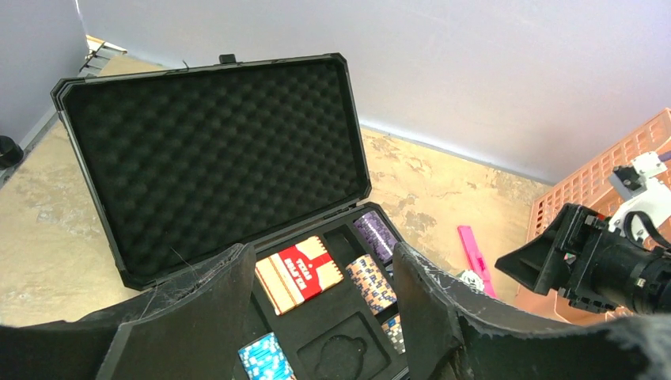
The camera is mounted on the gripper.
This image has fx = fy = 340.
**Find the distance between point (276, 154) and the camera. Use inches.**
17.5in

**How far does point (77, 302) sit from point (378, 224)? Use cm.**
36.0cm

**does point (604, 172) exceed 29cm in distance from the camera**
yes

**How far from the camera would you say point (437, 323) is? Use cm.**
8.4cm

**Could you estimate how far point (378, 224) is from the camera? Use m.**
0.470m

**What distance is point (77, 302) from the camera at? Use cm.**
36.3cm

